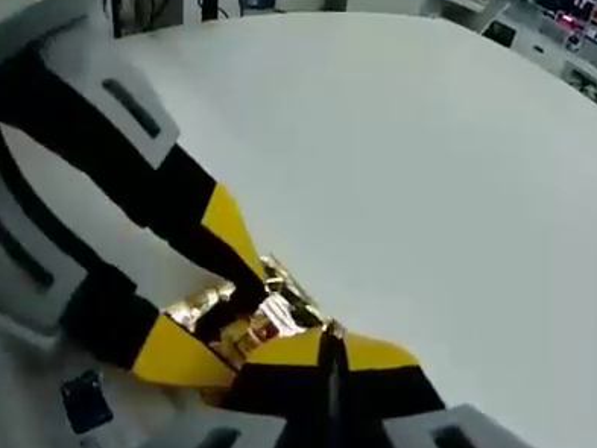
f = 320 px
estimated 3D distance, the spot at column 430, row 166 to the spot at column 195, row 394: 0.21 m.
nearer to lens (the spot at column 400, row 208 / the spot at column 195, row 394): The spot at column 195, row 394.
the spot at column 584, row 67 depth estimate: 1.27 m.
d(the spot at column 318, row 261, the spot at column 400, row 208): 0.07 m.
